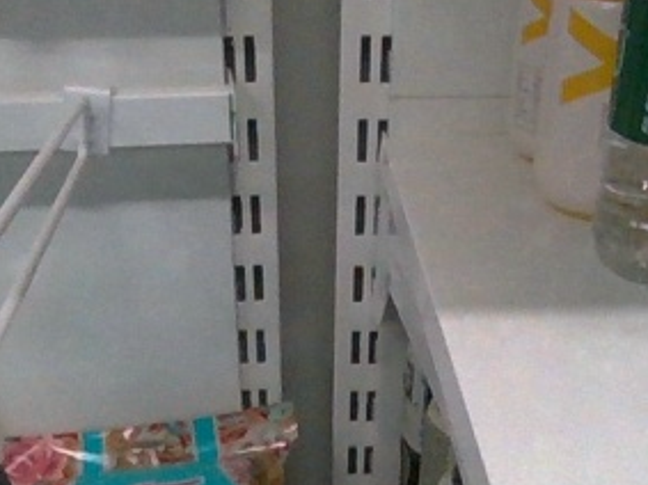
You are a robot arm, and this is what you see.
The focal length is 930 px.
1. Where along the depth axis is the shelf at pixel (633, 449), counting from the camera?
about 28.8 centimetres
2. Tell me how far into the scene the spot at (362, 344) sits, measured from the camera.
about 63.0 centimetres
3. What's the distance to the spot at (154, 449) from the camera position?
about 60.8 centimetres
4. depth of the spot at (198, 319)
about 60.8 centimetres
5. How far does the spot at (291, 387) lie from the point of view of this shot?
about 65.4 centimetres
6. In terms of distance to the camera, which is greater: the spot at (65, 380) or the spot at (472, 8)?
the spot at (65, 380)
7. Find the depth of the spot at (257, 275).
about 60.6 centimetres
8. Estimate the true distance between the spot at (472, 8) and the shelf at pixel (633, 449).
about 31.0 centimetres
